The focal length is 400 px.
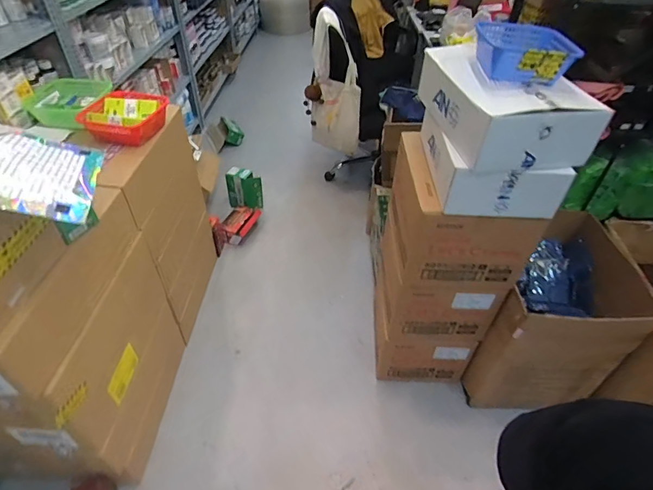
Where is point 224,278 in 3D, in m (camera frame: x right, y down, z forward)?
(-0.477, 0.158, 1.841)

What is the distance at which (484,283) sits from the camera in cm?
114.3

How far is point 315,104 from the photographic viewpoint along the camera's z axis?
2.04 metres

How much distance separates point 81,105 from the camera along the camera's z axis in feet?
4.37

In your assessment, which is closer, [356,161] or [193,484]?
[193,484]

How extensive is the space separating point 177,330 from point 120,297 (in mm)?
450

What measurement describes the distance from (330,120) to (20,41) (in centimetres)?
127.9

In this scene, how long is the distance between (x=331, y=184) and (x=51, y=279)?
180.7 cm

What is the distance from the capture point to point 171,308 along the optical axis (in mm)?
1468

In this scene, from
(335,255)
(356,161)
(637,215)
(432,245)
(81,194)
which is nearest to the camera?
(81,194)

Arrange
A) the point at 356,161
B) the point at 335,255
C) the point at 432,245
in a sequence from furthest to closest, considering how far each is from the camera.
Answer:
the point at 356,161, the point at 335,255, the point at 432,245

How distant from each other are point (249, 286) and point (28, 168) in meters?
1.23

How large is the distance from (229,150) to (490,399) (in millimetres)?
2244

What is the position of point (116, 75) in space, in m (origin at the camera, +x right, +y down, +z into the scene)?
(-0.979, -0.789, 1.842)

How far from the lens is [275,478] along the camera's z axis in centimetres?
128.6

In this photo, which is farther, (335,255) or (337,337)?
(335,255)

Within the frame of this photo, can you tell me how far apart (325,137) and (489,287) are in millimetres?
1282

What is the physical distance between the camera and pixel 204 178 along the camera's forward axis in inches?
85.34

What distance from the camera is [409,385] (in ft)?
4.93

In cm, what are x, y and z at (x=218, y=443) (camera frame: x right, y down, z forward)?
(-37.0, 67.9, 135.5)

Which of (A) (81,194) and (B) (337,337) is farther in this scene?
(B) (337,337)

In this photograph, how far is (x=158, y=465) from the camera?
1270 mm

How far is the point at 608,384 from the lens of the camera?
50.84 inches
